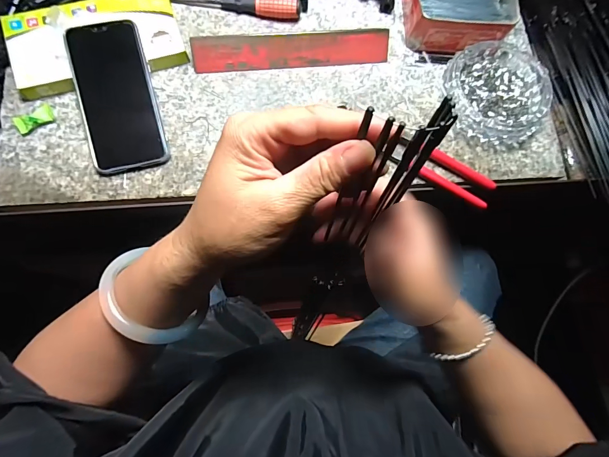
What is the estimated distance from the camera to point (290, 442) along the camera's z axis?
0.790ft

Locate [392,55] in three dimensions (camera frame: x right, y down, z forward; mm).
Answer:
(111, -220, 421)

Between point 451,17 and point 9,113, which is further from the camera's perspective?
point 451,17

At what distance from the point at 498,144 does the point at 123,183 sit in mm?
433

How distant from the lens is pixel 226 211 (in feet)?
0.534

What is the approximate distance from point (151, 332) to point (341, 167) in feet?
0.511

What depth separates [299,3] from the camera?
40.5 centimetres

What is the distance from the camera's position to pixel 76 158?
35.6 centimetres

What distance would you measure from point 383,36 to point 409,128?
116 mm

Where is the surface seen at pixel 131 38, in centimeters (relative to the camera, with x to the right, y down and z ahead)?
(-18.4, -20.2, 35.3)

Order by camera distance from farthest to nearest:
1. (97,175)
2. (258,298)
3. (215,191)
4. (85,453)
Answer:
(258,298) > (97,175) > (85,453) > (215,191)

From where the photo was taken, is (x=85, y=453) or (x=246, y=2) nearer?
(x=85, y=453)

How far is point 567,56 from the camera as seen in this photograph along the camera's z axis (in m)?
0.447

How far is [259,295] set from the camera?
1.112m

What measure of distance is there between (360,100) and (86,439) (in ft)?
1.328

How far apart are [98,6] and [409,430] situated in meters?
0.537

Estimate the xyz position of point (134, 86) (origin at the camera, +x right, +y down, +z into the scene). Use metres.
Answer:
(-0.179, -0.149, 0.350)

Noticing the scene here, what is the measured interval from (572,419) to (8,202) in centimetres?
56.7

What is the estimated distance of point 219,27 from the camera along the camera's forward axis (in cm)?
41.1

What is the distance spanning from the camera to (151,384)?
460mm

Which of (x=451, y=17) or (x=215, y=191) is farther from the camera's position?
(x=451, y=17)

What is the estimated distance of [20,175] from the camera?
348mm

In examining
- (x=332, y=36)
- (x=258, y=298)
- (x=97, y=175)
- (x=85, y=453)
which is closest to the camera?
(x=85, y=453)
